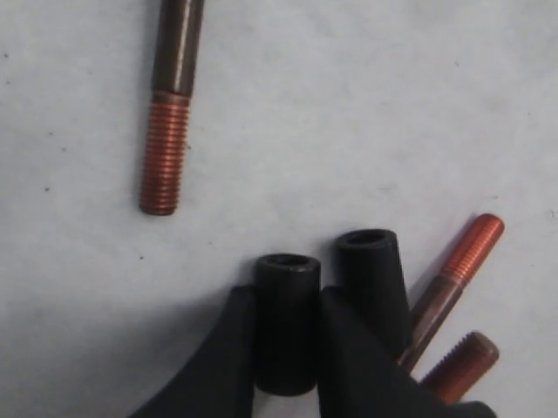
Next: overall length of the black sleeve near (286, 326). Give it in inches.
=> 1.4
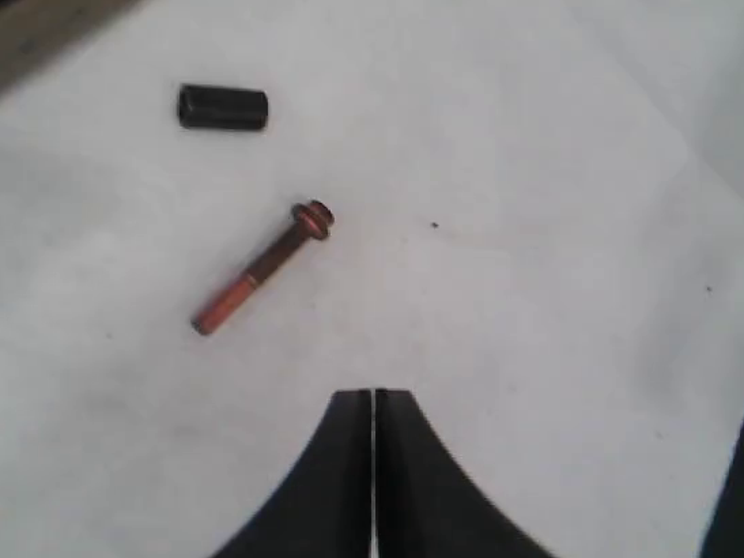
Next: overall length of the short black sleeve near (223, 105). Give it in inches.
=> 1.5
